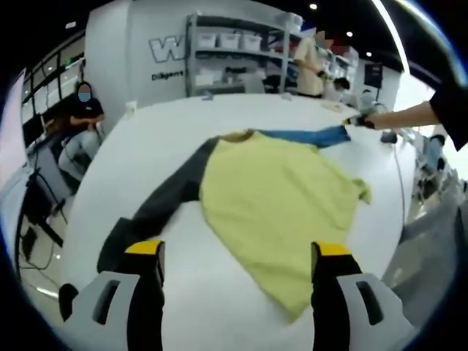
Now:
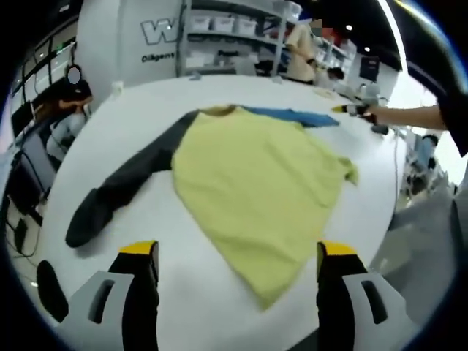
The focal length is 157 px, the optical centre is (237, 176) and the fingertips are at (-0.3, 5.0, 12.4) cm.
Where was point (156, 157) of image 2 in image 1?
[184, 188]
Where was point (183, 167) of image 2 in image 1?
[209, 196]
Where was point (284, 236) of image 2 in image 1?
[304, 258]
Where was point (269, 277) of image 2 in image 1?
[295, 294]
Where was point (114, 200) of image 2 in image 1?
[145, 231]
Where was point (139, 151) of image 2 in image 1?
[165, 181]
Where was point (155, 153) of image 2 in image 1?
[182, 184]
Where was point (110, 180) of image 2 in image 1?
[141, 212]
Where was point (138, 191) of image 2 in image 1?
[168, 222]
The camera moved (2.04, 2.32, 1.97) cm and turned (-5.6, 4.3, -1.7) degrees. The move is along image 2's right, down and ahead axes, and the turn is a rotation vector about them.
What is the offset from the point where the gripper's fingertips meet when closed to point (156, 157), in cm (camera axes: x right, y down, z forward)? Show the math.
Same point in image 1: (184, 188)
Lens distortion: too large to triangulate
Depth by eye ≈ 22.9 cm
Right of the camera ≈ -13.0 cm
Down from the camera ≈ -3.0 cm
From the fingertips = (right, down, depth) − fingertips = (-13.0, -3.0, 22.9) − (-0.3, 5.0, 12.4) = (-12.7, -8.0, 10.5) cm
Between the fingers? no
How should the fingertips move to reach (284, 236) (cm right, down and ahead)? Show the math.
Same point in image 1: (304, 258)
Lens distortion: too large to triangulate
Depth by eye ≈ 17.8 cm
Right of the camera ≈ 5.8 cm
Down from the camera ≈ 7.5 cm
From the fingertips = (right, down, depth) − fingertips = (5.8, 7.5, 17.8) − (-0.3, 5.0, 12.4) = (6.1, 2.5, 5.4) cm
Between the fingers? no
